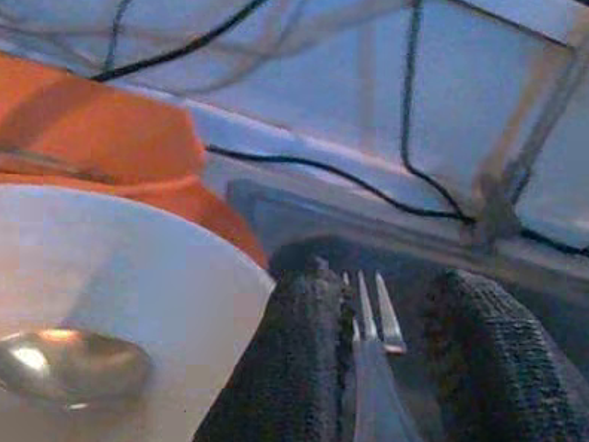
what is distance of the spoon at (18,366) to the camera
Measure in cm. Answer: 21.3
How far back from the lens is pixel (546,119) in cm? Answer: 52.5
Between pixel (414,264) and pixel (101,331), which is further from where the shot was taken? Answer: pixel (414,264)
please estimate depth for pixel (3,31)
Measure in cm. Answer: 48.8
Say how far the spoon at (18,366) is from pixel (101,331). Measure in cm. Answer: 3.4
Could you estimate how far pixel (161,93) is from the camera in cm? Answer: 53.3
